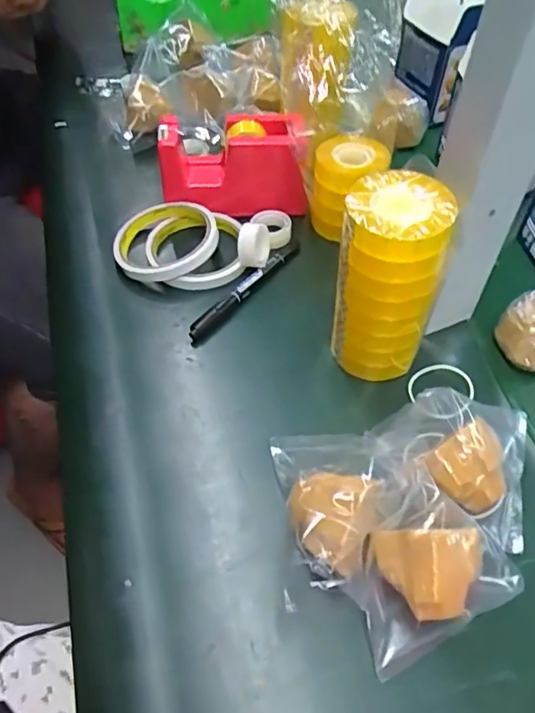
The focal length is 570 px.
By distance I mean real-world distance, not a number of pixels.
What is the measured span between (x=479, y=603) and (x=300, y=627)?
0.10m

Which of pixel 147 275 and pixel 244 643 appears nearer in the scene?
pixel 244 643

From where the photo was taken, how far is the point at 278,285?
466 millimetres

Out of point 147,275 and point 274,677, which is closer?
point 274,677

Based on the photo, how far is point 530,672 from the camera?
1.001ft

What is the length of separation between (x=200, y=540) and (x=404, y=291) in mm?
195

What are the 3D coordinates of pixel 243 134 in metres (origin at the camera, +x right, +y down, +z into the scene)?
(-0.020, -0.183, 0.468)

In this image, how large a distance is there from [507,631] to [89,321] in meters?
0.35

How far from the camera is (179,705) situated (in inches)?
11.44

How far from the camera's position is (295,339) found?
0.44m

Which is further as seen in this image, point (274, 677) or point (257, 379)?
point (257, 379)

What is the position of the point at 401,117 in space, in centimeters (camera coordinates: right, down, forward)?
(13.5, -24.0, 56.9)

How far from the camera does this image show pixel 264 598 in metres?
0.32

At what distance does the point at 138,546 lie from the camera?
13.36 inches

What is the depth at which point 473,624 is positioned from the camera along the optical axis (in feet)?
1.04

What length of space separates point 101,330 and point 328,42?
0.28 meters

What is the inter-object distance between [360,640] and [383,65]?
367mm

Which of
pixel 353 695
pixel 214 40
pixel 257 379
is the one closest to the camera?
pixel 353 695

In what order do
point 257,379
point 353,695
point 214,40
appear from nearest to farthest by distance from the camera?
point 353,695 → point 257,379 → point 214,40

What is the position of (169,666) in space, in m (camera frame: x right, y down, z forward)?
(-0.052, 0.165, 0.301)

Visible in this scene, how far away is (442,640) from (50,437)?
0.62m

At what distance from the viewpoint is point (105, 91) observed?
63.2 cm

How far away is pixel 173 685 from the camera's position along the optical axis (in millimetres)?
296
